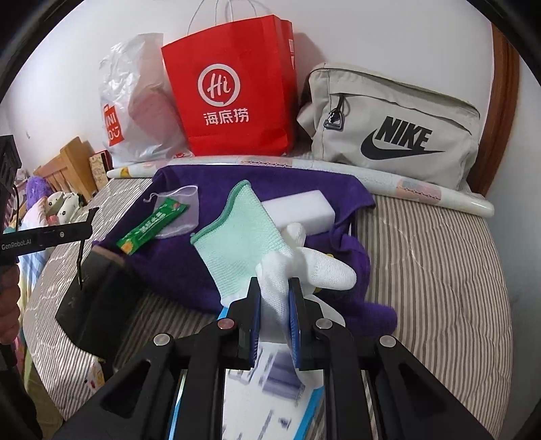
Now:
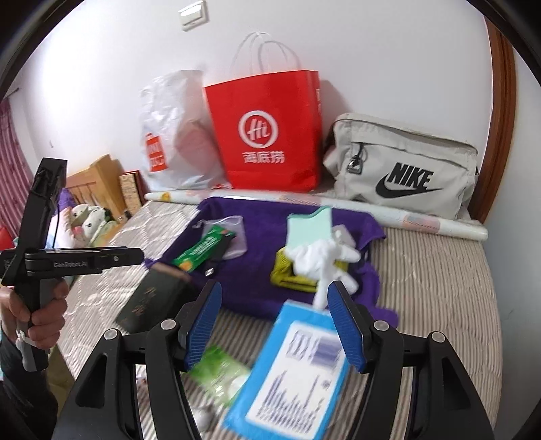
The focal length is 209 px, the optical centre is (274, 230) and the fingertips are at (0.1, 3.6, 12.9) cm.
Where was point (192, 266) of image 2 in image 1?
[134, 247]
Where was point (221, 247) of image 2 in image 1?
[168, 223]
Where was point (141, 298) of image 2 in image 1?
[77, 288]
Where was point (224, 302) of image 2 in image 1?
[162, 290]
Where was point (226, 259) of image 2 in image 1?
[173, 236]
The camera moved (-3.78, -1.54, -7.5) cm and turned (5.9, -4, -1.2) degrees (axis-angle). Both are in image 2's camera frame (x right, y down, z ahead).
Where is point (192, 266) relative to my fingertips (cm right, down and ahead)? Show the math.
Match in image 1: (134, 247)
Lens distortion: too large to triangulate
Depth ≈ 32.1 cm
Right of the camera ≈ -13.5 cm
Down from the camera ≈ 5.9 cm
Offset = (right, down, depth) - fingertips = (-13.5, 5.9, 32.1) - (0.1, 3.6, 12.9) = (-13.6, 2.3, 19.2) cm
Is that point where the fingertips would close? no
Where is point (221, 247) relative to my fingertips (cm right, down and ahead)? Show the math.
Match in image 1: (168, 223)
Lens distortion: too large to triangulate
Depth ≈ 36.1 cm
Right of the camera ≈ -9.5 cm
Down from the camera ≈ 3.0 cm
Offset = (right, down, depth) - fingertips = (-9.5, 3.0, 36.1) - (0.1, 3.6, 12.9) = (-9.6, -0.6, 23.2) cm
Is that point where the fingertips would close? no
